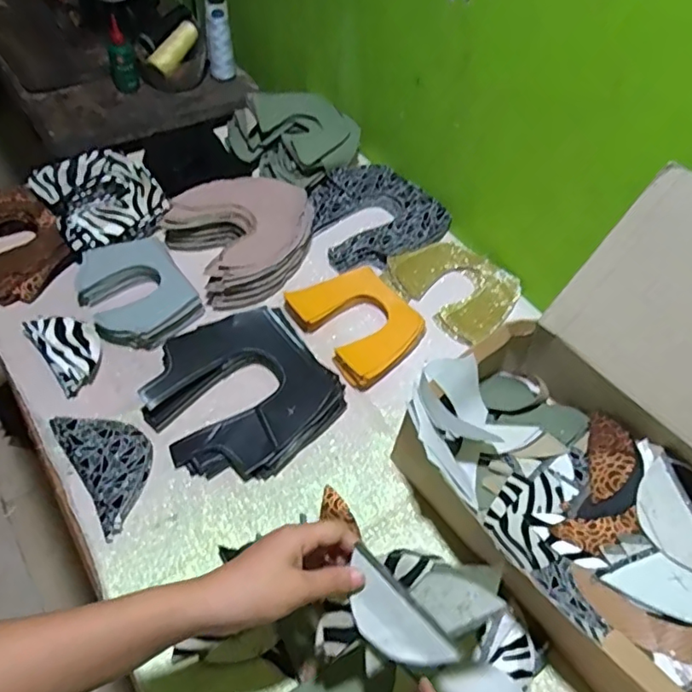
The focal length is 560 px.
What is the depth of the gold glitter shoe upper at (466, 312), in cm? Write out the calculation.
Endpoints: (394, 256), (499, 326)
Physical size: about 17.0 cm
Size in the image = sqrt((499 - 394)^2 + (326 - 256)^2) = 126 px
Distance = focal length * physical size / size in the image = 560 * 17.0 / 126 = 75.6 cm
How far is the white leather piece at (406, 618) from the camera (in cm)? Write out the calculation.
Endpoints: (354, 547), (457, 662)
Physical size: about 11.1 cm
Size in the image = sqrt((457 - 354)^2 + (662 - 547)^2) = 154 px
Distance = focal length * physical size / size in the image = 560 * 11.1 / 154 = 40.4 cm
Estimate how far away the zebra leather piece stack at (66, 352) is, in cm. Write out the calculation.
Endpoints: (25, 321), (75, 396)
Physical size: about 10.5 cm
Size in the image = sqrt((75 - 25)^2 + (396 - 321)^2) = 90 px
Distance = focal length * physical size / size in the image = 560 * 10.5 / 90 = 65.3 cm
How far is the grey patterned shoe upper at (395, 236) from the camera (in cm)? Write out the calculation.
Endpoints: (313, 218), (451, 218)
Physical size: about 20.0 cm
Size in the image = 451 - 313 = 138 px
Distance = focal length * physical size / size in the image = 560 * 20.0 / 138 = 81.2 cm
